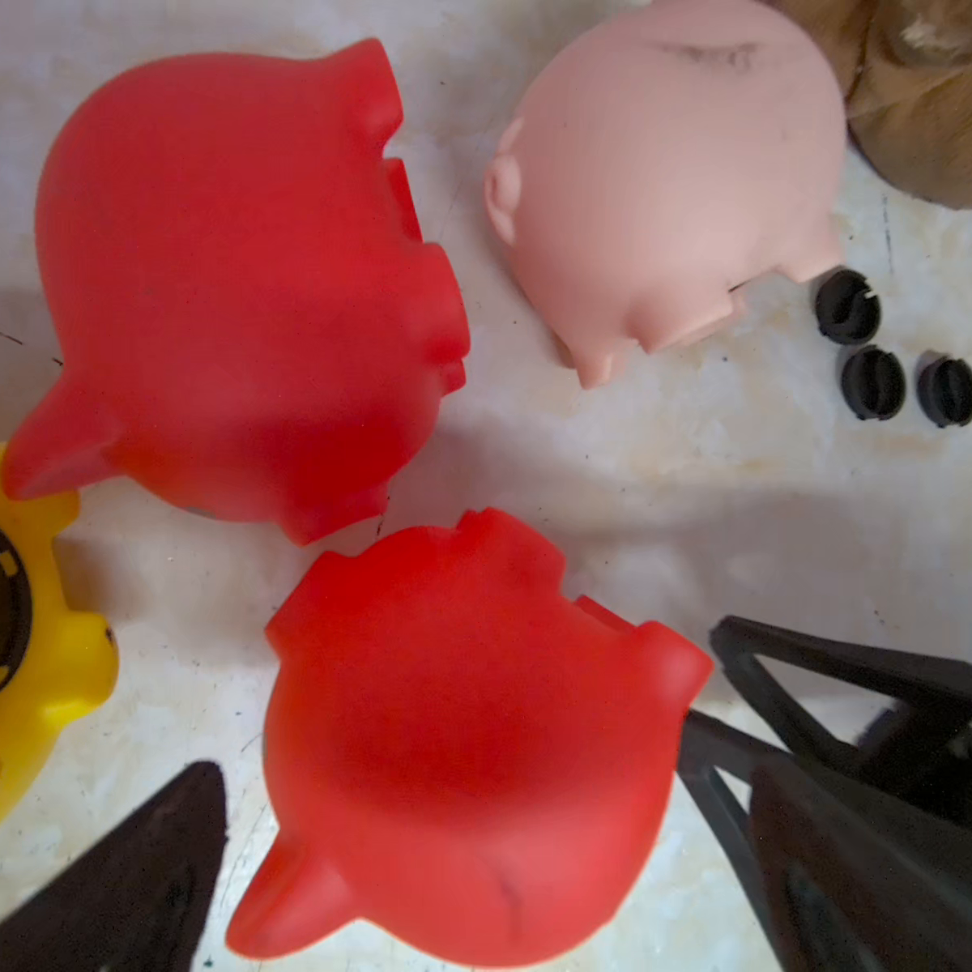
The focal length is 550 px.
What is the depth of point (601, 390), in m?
0.244
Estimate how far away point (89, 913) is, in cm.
6.4
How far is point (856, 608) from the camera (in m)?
0.270
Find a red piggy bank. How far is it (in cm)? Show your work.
Pixel: (257, 305)
Edge pixels: (38, 253), (462, 308)
Apparent span = sqrt((462 - 38)^2 + (308 - 253)^2) = 428 px
Physical span: about 9.7 cm
Depth = focal length * physical span / apparent span = 550 * 9.7 / 428 = 12.5 cm
